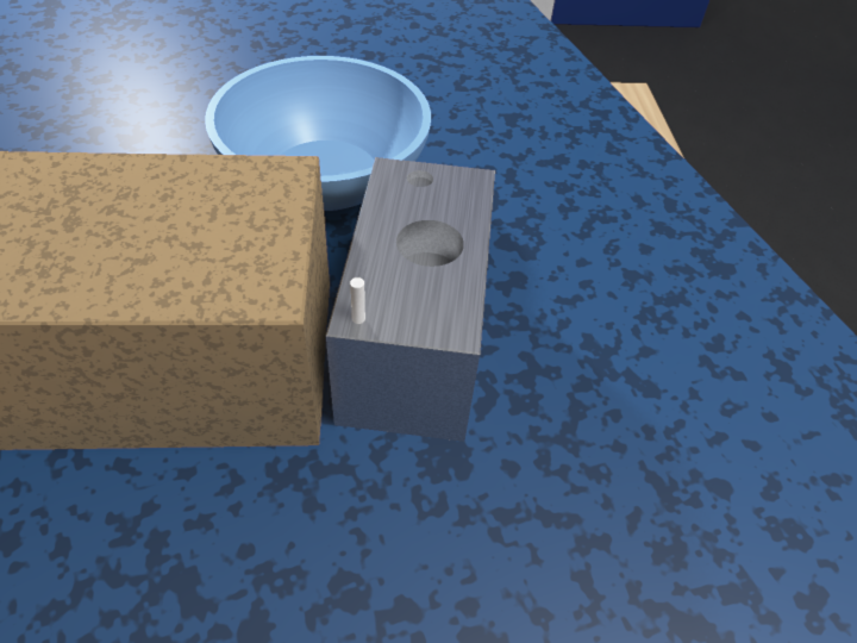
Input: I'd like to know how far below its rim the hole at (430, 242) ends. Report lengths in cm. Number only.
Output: 1.7
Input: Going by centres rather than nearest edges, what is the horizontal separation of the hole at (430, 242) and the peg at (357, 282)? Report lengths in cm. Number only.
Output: 4.4
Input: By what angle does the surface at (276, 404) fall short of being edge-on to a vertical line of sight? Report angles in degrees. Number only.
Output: 0
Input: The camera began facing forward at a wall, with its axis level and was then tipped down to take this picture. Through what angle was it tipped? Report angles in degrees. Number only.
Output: 49
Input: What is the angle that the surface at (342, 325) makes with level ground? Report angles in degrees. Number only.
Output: 0
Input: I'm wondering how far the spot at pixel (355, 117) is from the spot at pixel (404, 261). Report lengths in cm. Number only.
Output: 15.2
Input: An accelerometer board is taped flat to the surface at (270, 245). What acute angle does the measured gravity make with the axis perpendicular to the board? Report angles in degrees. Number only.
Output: 0
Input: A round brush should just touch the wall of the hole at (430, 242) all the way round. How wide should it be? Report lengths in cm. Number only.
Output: 2.5
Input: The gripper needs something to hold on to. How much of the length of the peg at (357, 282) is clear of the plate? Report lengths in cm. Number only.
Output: 1.7
